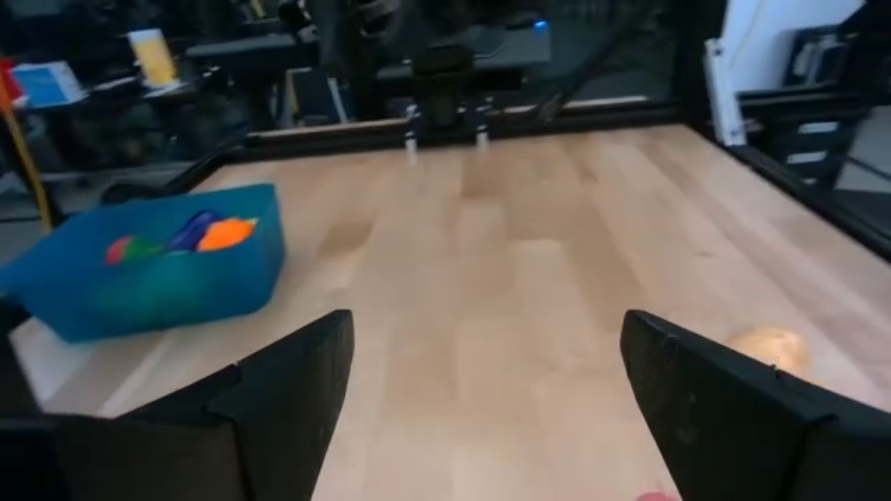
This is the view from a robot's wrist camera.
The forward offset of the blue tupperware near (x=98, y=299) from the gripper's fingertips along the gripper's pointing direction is 20.4 cm.
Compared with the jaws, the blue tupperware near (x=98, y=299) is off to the left.
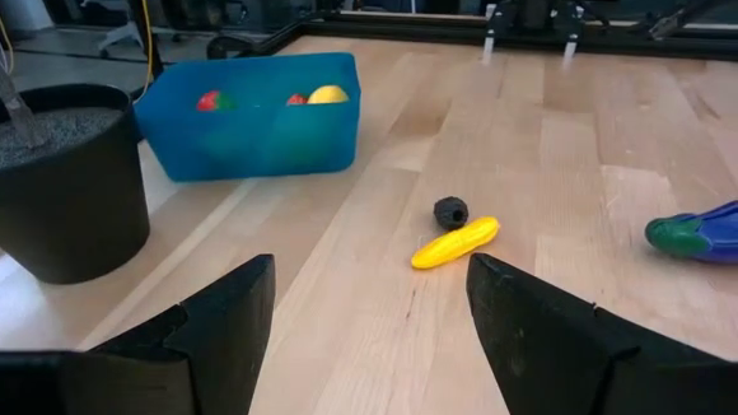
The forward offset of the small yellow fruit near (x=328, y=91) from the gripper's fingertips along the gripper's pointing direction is 30.7 cm.
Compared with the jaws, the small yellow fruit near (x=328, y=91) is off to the left.
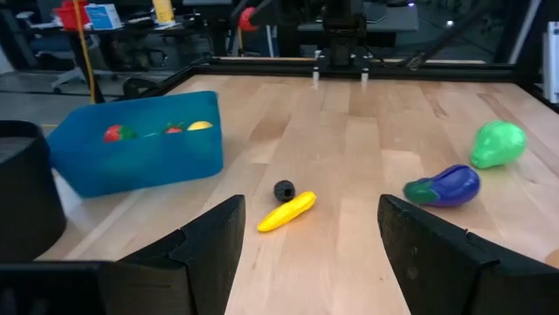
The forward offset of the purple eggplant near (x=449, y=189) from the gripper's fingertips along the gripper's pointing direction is 14.2 cm.
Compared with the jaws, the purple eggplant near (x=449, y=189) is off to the right.
